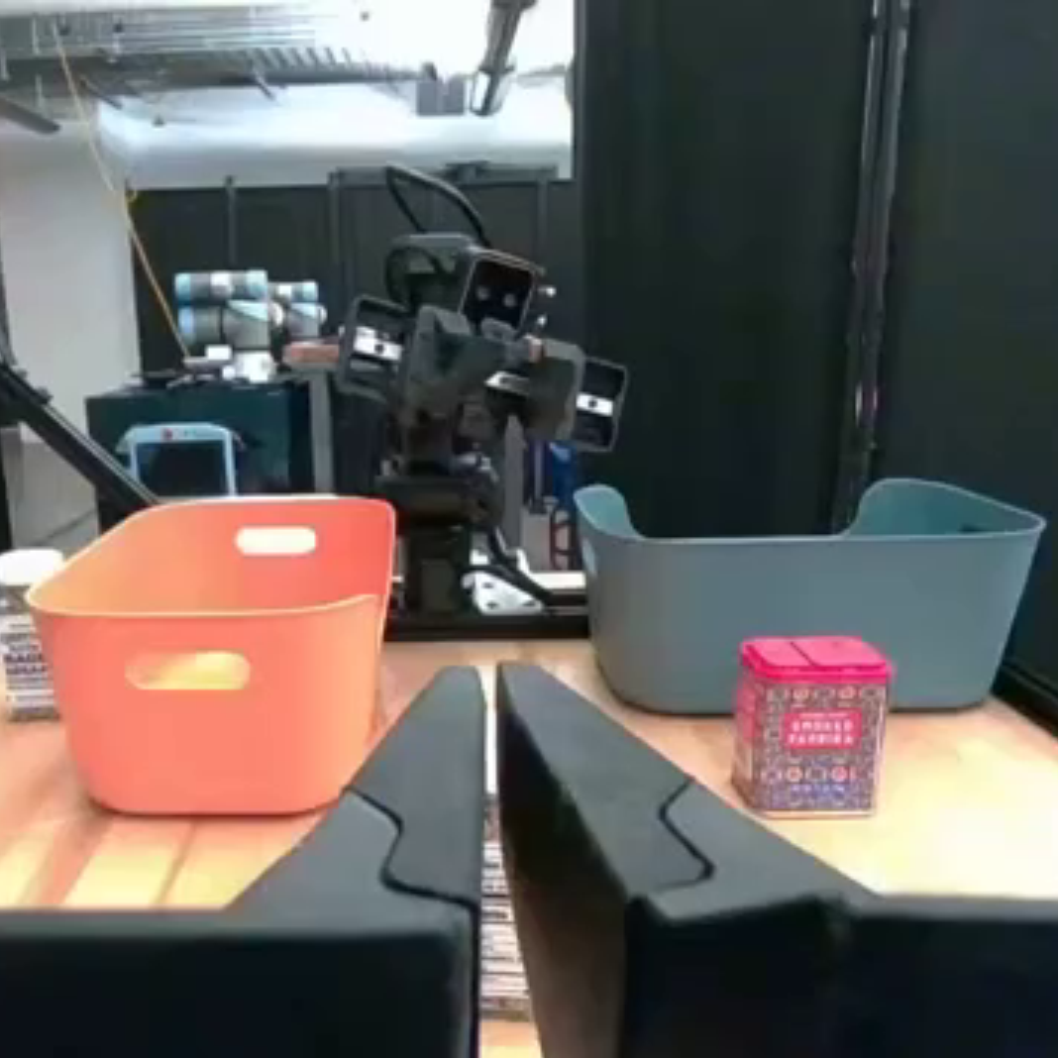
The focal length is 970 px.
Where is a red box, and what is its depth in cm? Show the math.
Position in the image: (812, 696)
Edges: (807, 811), (815, 639)
Size in the image = √((815 − 807)² + (811 − 639)²) = 172 px
True size ≈ 8.7 cm
Depth = focal length × true size / size in the image = 970 × 8.7 / 172 = 49.1 cm
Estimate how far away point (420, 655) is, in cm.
72.8
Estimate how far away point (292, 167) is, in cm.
482.4
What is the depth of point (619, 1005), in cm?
6.2
